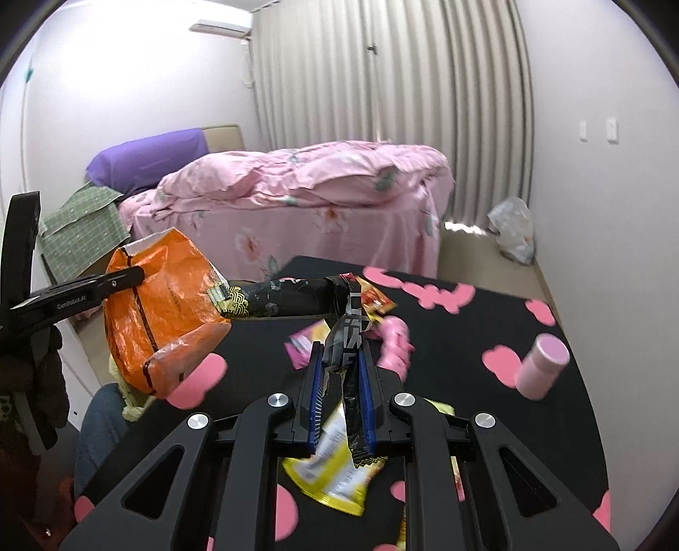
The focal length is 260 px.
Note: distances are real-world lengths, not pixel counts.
The distance of the point at (372, 268) from the point at (536, 301) is about 34.2 cm.
The distance between the lens and the point at (406, 70) is 161.4 cm.
As for the point at (352, 399) and the point at (372, 268), the farther away is the point at (372, 268).
Seen from the camera, the point at (529, 266) lies at a depth of 146.7 cm.
The range from the camera to the point at (544, 399) is 22.9 cm.
